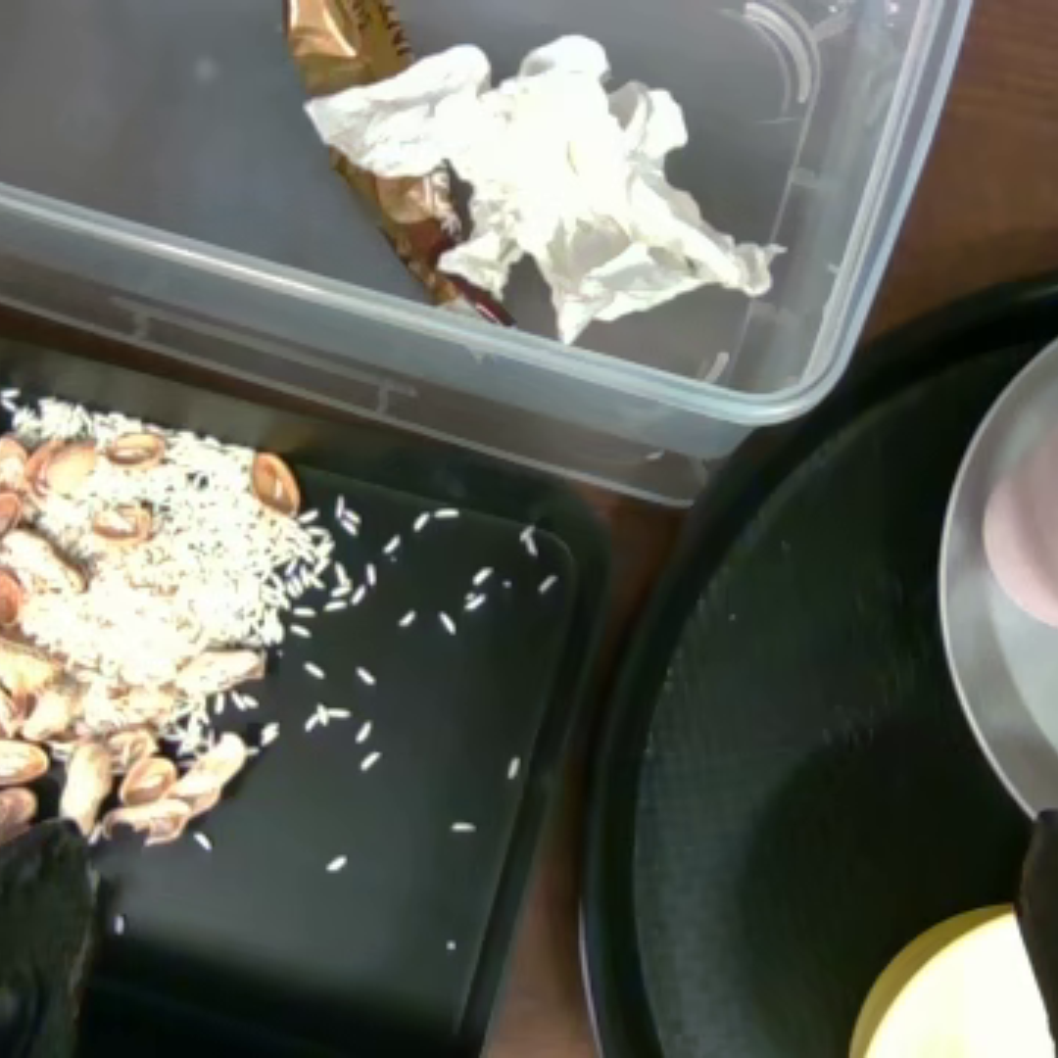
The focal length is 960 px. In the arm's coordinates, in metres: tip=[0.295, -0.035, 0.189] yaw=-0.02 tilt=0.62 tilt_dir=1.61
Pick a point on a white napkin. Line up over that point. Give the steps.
White napkin: pixel (553, 145)
Spot straight below the gripper: (589, 753)
Error right in the picture: about -0.009 m
Error up in the picture: about 0.170 m
Picture right, in the arm's axes = (cos(yaw), sin(yaw)) = (cos(-0.02), sin(-0.02)) = (1.000, -0.020)
Picture up, in the arm's axes = (-sin(yaw), cos(yaw)) = (0.020, 1.000)
Move = error right * picture right + error up * picture up = -0.009 * (1.000, -0.020) + 0.170 * (0.020, 1.000) = (-0.006, 0.170) m
Target = tip + move = (0.295, -0.035) + (-0.006, 0.170) = (0.289, 0.135) m
Length of the move = sqrt((-0.006)^2 + 0.170^2) = 0.170 m
Lined up before the move (within 0.02 m)? 0.170 >= 0.02, so no
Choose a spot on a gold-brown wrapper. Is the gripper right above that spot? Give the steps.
Gold-brown wrapper: pixel (409, 207)
Spot straight below the gripper: (589, 753)
Error right in the picture: about -0.053 m
Error up in the picture: about 0.160 m
Picture right, in the arm's axes = (cos(yaw), sin(yaw)) = (cos(-0.02), sin(-0.02)) = (1.000, -0.020)
Picture up, in the arm's axes = (-sin(yaw), cos(yaw)) = (0.020, 1.000)
Move = error right * picture right + error up * picture up = -0.053 * (1.000, -0.020) + 0.160 * (0.020, 1.000) = (-0.050, 0.161) m
Target = tip + move = (0.295, -0.035) + (-0.050, 0.161) = (0.245, 0.126) m
Length of the move = sqrt((-0.050)^2 + 0.161^2) = 0.169 m
Lined up (within 0.02 m)? 0.169 >= 0.02, so no
